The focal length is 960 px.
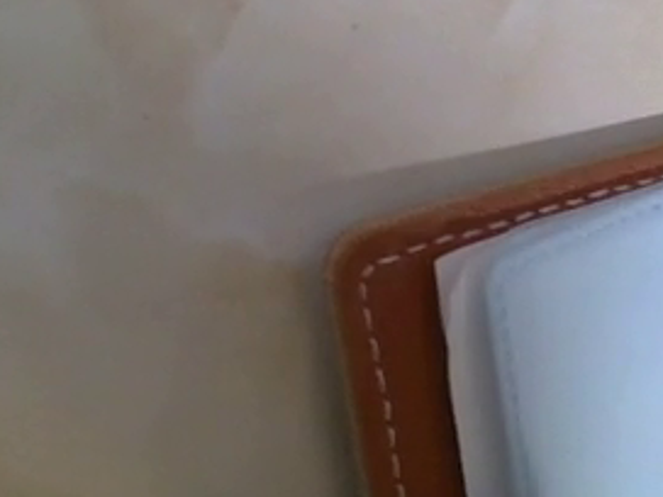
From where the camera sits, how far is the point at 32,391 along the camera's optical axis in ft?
0.276

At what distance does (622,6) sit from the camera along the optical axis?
96 mm

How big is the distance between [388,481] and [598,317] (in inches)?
1.05

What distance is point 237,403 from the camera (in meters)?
0.091

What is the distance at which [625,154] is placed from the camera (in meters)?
0.099

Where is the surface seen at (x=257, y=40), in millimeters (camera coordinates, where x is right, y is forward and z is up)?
(-6, 84, 18)

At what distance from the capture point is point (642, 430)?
4.00 inches

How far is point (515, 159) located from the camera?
0.096m

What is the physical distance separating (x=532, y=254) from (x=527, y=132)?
0.041ft

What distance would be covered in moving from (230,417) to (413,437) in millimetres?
18

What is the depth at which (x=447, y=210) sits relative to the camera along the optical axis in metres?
0.092

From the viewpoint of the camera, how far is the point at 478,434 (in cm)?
9.4

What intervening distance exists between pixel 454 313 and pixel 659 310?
0.025m

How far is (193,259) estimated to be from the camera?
86mm

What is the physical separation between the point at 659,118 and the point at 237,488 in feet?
0.190

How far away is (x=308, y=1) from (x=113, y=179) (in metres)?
0.023

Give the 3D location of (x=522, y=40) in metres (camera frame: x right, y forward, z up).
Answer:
(0.019, 0.093, 0.020)

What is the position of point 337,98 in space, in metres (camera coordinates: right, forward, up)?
(0.001, 0.088, 0.014)
